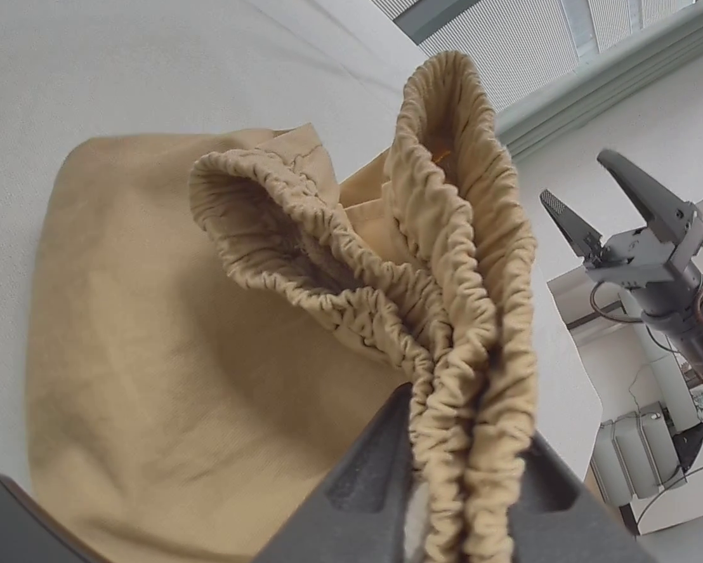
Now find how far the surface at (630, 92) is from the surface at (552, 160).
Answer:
0.63 m
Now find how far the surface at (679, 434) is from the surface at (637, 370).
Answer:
0.53 m
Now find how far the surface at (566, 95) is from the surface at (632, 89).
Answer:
0.49 m
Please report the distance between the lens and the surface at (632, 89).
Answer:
1.17 m
